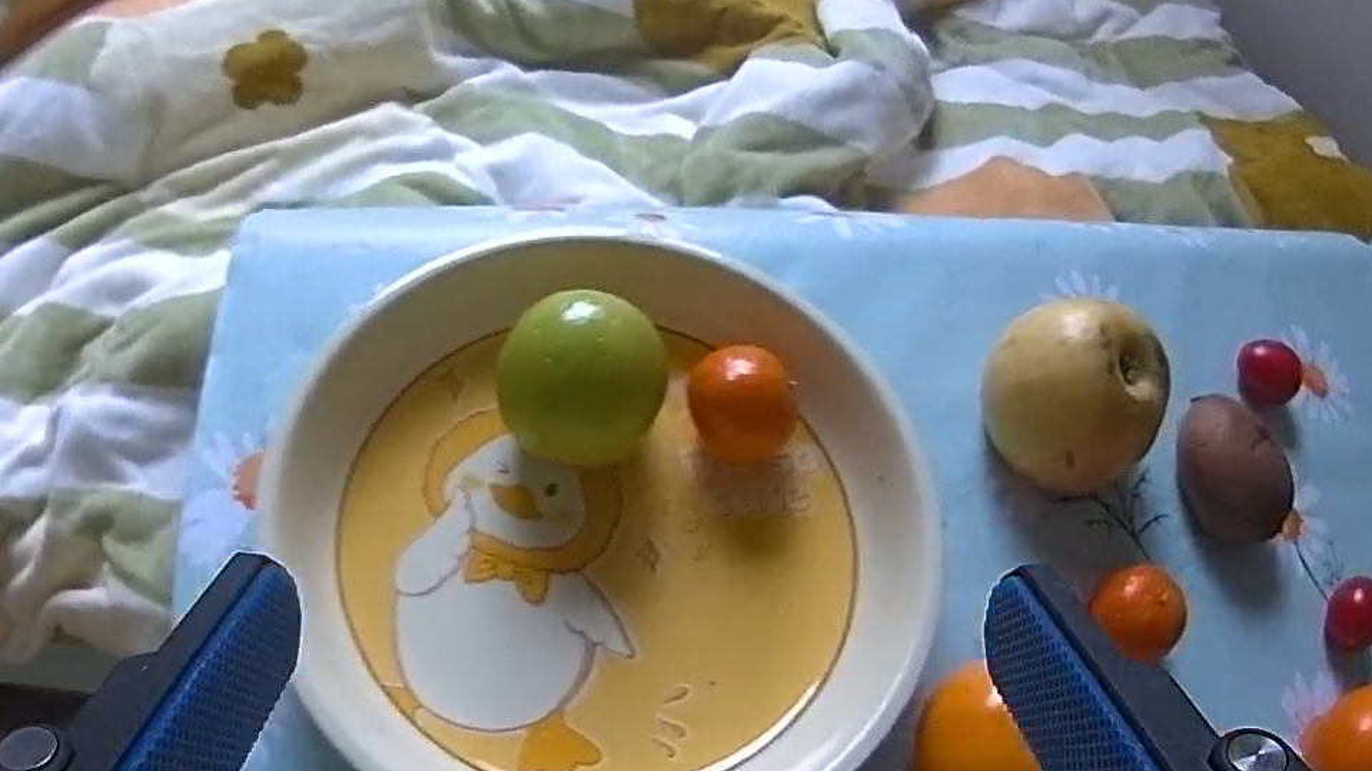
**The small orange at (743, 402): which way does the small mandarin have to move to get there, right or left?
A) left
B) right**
A) left

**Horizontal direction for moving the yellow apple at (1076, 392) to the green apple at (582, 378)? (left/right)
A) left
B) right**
A) left

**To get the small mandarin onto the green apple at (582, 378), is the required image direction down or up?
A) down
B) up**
B) up

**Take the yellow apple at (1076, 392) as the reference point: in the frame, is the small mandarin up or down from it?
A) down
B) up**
A) down

